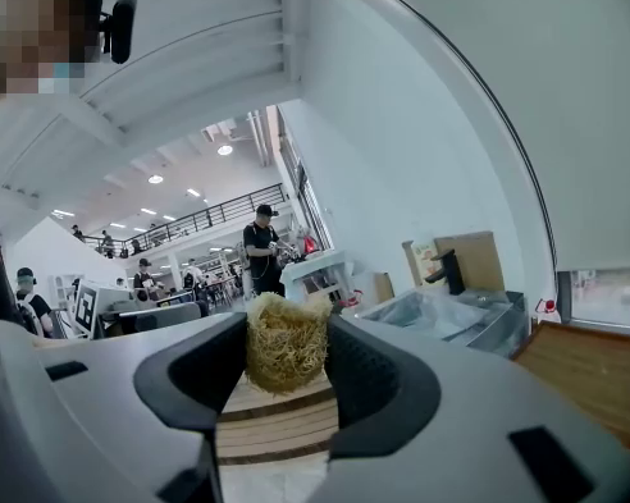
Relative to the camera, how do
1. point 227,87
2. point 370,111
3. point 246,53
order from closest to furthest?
point 370,111 → point 246,53 → point 227,87

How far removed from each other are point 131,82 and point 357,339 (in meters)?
2.249

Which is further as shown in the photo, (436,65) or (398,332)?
(436,65)

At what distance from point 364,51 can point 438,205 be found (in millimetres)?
886

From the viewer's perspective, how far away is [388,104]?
0.780 m

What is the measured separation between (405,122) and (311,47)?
1.223 meters

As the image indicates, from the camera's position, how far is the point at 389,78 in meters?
0.677

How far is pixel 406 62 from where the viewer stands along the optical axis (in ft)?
1.783

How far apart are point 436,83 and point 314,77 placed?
53.51 inches

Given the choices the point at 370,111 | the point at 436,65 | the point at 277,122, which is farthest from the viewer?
the point at 277,122

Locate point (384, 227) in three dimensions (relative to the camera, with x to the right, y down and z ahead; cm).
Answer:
(49.1, -16.2, 132.2)

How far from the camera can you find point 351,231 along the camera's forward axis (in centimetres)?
199.7

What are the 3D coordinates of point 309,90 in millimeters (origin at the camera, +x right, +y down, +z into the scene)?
(-16, -1632, 1561)

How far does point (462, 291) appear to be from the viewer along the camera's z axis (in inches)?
26.31

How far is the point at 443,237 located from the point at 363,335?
0.897 m

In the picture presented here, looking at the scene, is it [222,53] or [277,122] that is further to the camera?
[277,122]

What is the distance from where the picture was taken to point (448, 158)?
24.77 inches

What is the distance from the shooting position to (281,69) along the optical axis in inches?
58.10

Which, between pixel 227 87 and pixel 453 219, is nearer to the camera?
pixel 453 219

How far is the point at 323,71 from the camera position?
114.3 centimetres

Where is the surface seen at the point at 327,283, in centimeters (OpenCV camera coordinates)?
(13.0, 33.8, 204.7)

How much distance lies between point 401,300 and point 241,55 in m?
2.257

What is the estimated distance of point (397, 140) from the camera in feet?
2.809
